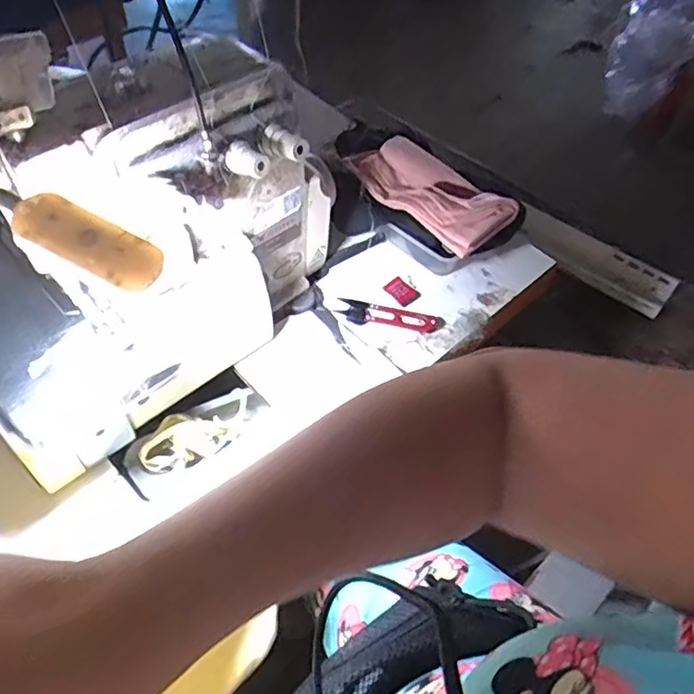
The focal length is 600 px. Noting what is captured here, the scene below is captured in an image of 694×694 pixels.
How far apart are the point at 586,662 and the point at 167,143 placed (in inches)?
14.46

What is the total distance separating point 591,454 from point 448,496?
65 mm

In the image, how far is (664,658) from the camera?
0.196m

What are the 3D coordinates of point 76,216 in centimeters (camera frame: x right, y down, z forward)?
(-13.9, -6.7, 30.6)

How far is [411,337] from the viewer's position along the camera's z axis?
0.574 meters

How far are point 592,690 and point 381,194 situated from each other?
51.4 cm

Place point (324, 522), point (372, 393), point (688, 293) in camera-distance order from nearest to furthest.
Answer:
1. point (324, 522)
2. point (372, 393)
3. point (688, 293)

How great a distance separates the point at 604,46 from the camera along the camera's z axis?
2142 millimetres

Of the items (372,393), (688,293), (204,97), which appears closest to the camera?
(372,393)

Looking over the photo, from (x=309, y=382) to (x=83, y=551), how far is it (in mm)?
226

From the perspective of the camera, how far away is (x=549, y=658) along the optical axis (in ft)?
0.765

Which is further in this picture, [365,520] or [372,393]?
[372,393]

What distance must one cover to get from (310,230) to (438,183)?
0.163 meters

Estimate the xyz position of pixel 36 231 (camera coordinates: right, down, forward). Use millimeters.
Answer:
(-154, -57, 296)

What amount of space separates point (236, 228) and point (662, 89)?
1932mm

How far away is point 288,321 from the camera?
1.897ft

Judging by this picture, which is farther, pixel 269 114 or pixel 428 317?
pixel 428 317

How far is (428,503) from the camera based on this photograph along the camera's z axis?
0.270 m

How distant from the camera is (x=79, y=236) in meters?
0.301

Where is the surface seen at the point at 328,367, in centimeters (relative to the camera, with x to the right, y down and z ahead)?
(-1.7, 1.9, 54.7)

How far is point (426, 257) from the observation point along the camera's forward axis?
612 millimetres

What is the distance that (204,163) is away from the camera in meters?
0.408
